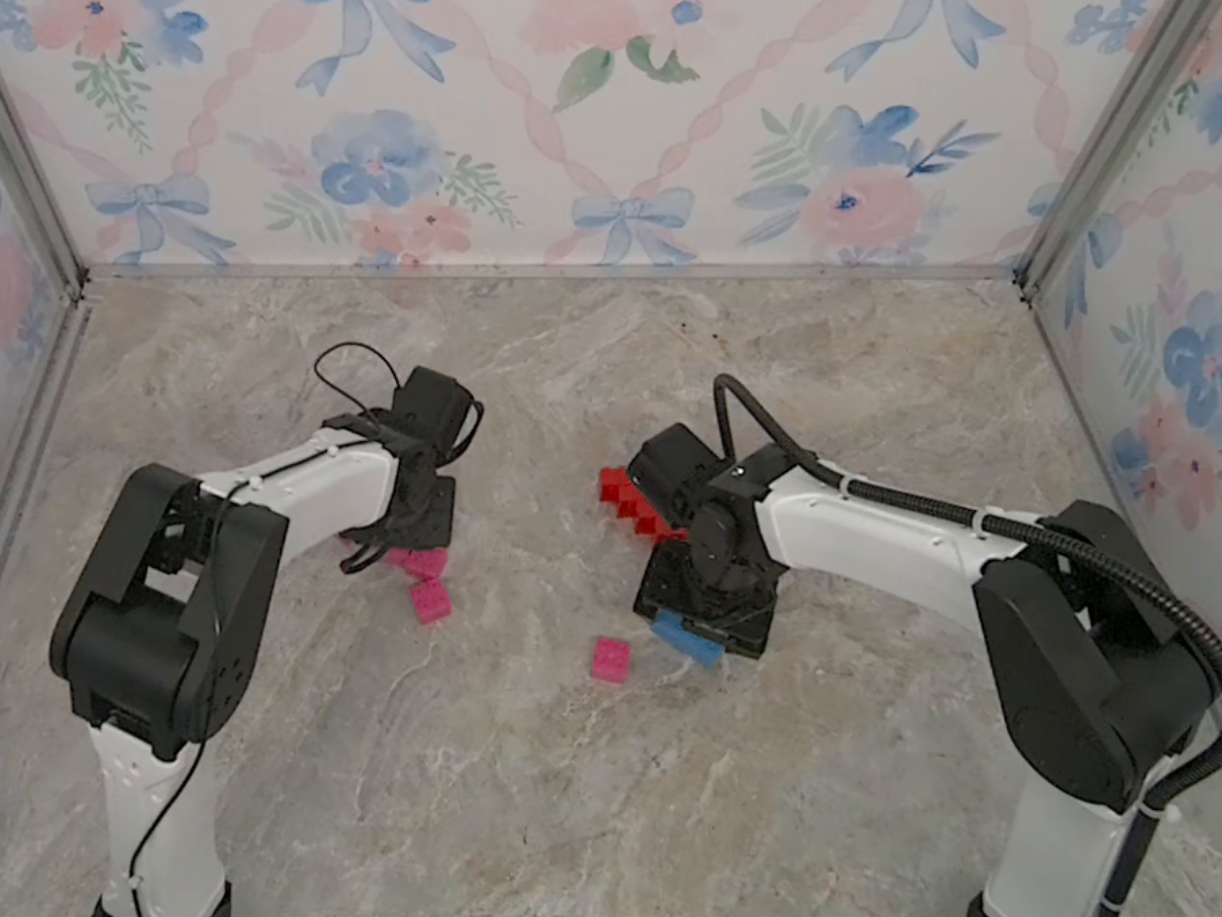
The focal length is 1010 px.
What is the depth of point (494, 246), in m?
1.237
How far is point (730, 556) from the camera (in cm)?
72.5
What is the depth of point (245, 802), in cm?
84.8
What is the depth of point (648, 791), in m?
0.855
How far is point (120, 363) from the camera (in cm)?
114.4
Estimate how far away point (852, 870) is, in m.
0.814
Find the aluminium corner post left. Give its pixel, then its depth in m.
(52, 225), 1.183 m
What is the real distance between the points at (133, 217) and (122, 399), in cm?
23.3
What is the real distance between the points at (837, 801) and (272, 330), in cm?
75.4
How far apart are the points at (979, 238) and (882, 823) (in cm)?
72.4
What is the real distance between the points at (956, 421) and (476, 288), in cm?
56.0
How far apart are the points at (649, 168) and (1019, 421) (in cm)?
49.1
